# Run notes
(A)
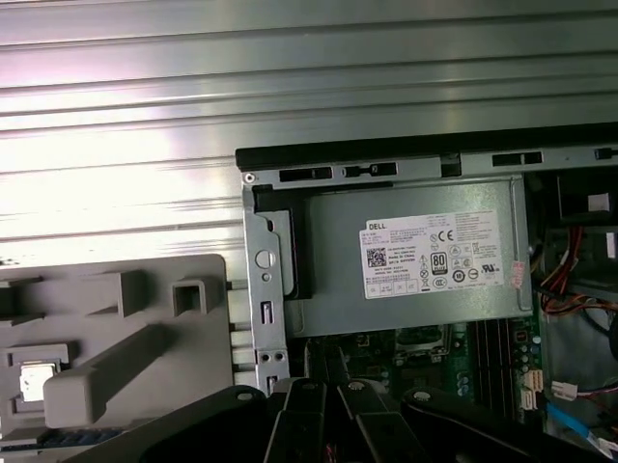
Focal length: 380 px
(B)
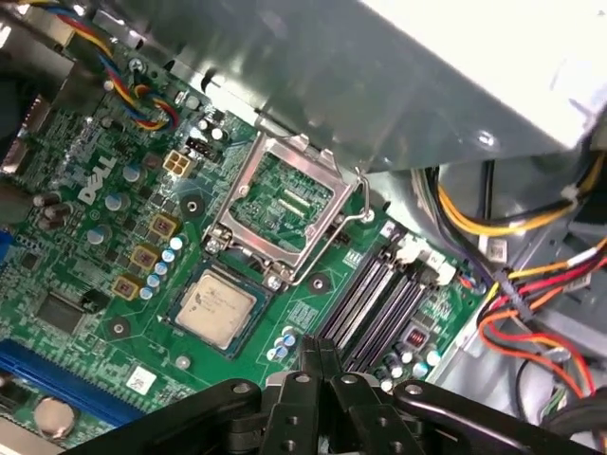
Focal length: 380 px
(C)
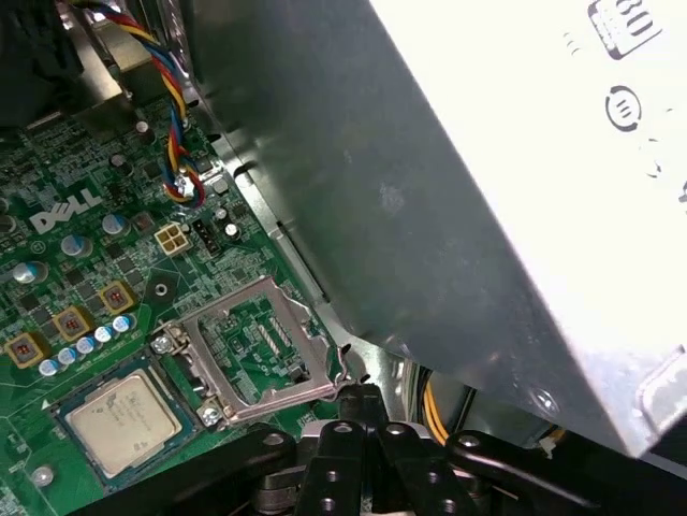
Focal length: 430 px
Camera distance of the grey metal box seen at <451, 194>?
2.3 inches

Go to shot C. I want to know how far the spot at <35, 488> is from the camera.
6.4 inches

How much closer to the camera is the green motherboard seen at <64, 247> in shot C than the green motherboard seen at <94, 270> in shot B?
1.2 inches

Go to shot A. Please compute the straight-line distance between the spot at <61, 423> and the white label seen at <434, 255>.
9.2 inches

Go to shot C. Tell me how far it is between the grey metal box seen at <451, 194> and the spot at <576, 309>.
0.9 inches

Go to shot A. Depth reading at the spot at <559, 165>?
7.9 inches

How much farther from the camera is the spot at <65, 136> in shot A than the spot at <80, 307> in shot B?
6.7 inches

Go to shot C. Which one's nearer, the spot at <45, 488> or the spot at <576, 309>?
the spot at <576, 309>

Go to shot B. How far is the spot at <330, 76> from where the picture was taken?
3.1 inches

